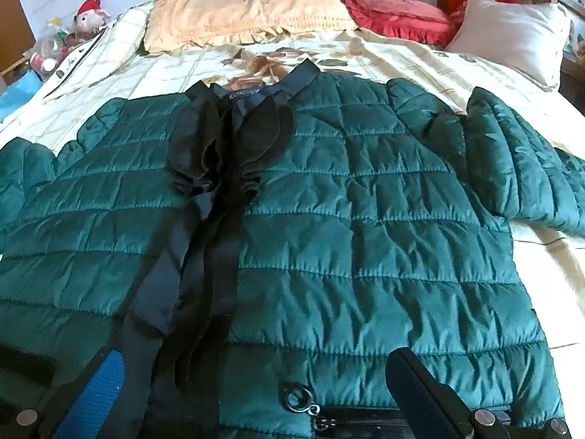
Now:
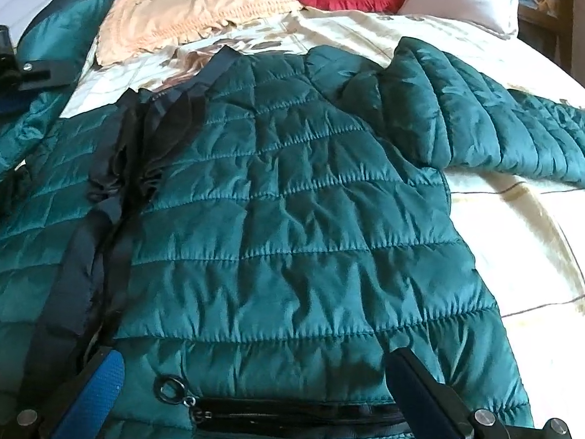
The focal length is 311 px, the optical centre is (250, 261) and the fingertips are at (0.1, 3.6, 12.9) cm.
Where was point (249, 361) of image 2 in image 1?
[374, 373]
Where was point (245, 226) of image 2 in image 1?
[354, 246]
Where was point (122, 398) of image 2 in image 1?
[235, 406]
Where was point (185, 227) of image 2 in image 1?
[298, 238]
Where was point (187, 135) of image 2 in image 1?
[278, 142]
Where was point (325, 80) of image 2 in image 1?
[410, 116]
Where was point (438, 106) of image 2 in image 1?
[512, 163]
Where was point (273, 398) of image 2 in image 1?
[394, 406]
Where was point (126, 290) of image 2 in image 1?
[235, 293]
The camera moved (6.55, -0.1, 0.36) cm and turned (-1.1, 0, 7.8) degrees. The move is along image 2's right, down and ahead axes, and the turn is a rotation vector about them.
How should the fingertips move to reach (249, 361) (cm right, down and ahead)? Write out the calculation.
In image 1: (374, 373)
Lens distortion: too large to triangulate
Estimated depth: about 13.2 cm
Right of the camera: about 0.0 cm
Down from the camera: about 4.4 cm
From the fingertips = (right, down, depth) - fingertips = (0.0, 4.4, 13.2) - (0.1, 3.6, 12.9) = (-0.1, 0.8, 0.3) cm
Would closing now pinch that exact spot? yes
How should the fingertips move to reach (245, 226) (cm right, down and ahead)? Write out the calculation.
In image 1: (354, 246)
Lens distortion: small
With the camera's turn undone = (354, 246) rotated by (1.1, 0, -7.8) degrees = (351, 226)
Disparity in x = 351 - 245 = 106 px
Pixels from centre = 351 - 250 = 101 px
Depth = (focal length * move right - pixels from centre * move ahead) / disparity = (311 * 6.55 - 101 * 0.36) / 106 = (2037.05 - 36.36) / 106 = 2000.69 / 106 = 18.9 cm
Right of the camera = (x - centre x) * depth / focal length = (245 - 250) * 18.9 / 311 = -0.3 cm
Down from the camera = (y - centre y) * depth / focal length = (226 - 261) * 18.9 / 311 = -2.1 cm
From the fingertips = (right, down, depth) - fingertips = (-0.3, -2.1, 18.9) - (0.1, 3.6, 12.9) = (-0.4, -5.7, 6.0) cm
Would closing now pinch that exact spot? no
